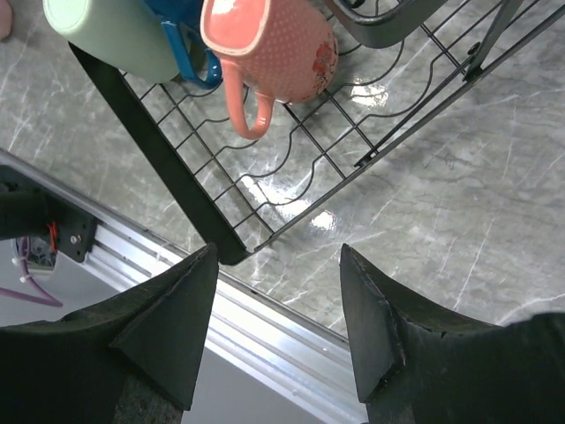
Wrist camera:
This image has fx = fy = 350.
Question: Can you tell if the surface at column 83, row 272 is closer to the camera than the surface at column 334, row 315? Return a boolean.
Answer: False

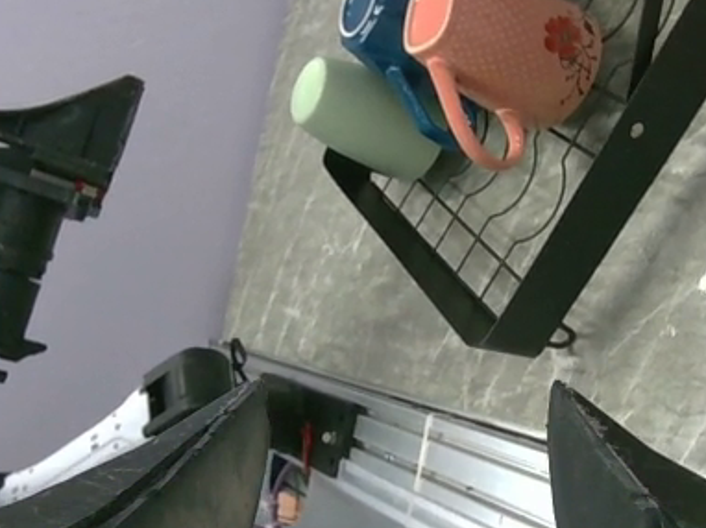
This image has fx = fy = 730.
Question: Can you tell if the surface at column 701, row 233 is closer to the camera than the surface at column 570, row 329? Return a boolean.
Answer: True

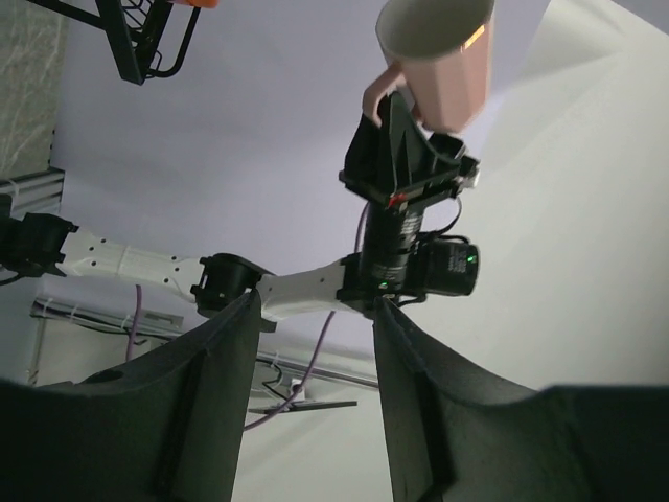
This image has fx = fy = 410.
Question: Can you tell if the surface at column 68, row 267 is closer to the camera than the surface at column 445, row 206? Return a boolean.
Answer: True

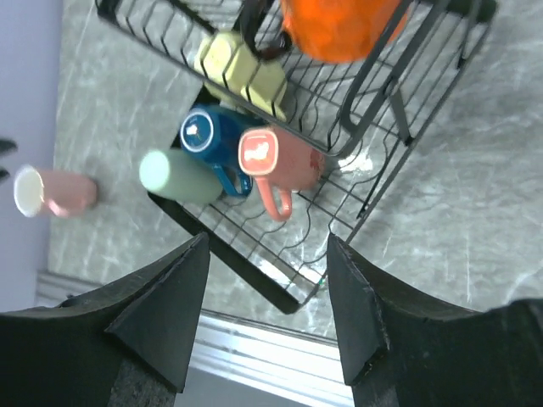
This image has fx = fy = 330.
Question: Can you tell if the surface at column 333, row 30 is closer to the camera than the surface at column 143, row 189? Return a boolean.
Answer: True

